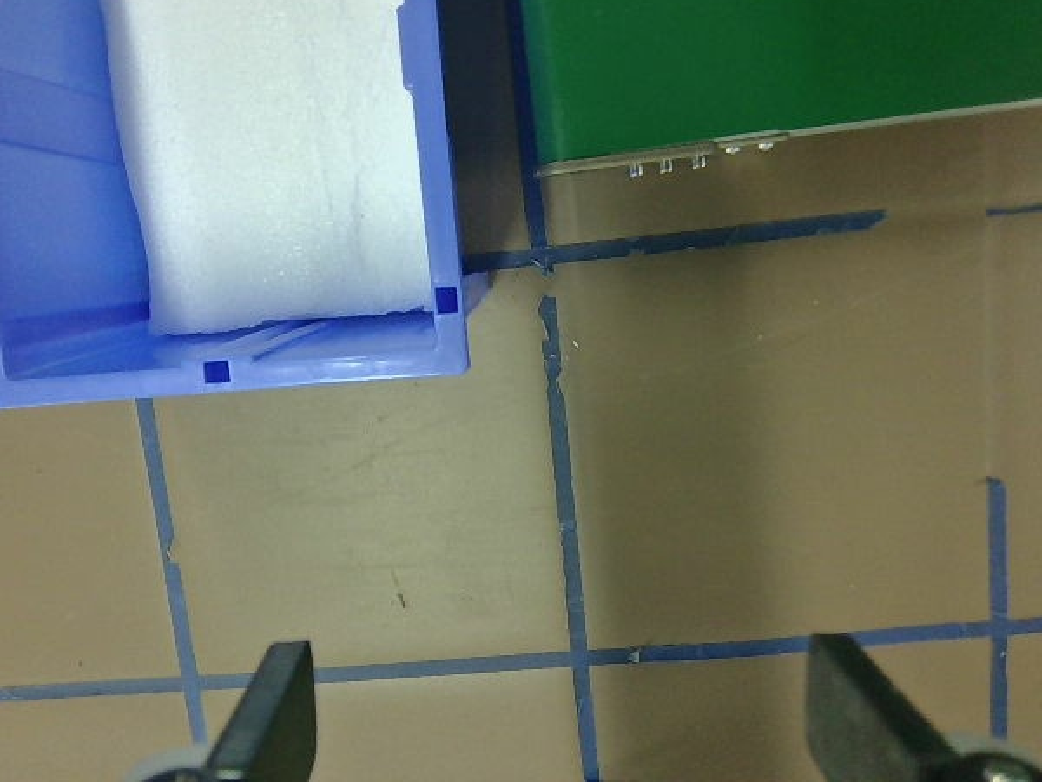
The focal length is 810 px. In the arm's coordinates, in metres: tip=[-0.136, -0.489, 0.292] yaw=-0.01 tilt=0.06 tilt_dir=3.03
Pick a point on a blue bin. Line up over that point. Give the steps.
Blue bin: at (40, 195)
Going straight down, the gripper lands at: (547, 412)
Error right in the picture ~ -0.224 m
Error up in the picture ~ 0.117 m
Picture right, in the arm's axes = (cos(yaw), sin(yaw)) = (cos(-0.01), sin(-0.01)) = (1.000, -0.010)
Picture up, in the arm's axes = (-sin(yaw), cos(yaw)) = (0.010, 1.000)
Move = error right * picture right + error up * picture up = -0.224 * (1.000, -0.010) + 0.117 * (0.010, 1.000) = (-0.223, 0.119) m
Target = tip + move = (-0.136, -0.489) + (-0.223, 0.119) = (-0.359, -0.370) m
Distance to move = sqrt((-0.223)**2 + 0.119**2) = 0.253 m
Lined up to begin with (within 0.02 m)? 0.253 >= 0.02, so no
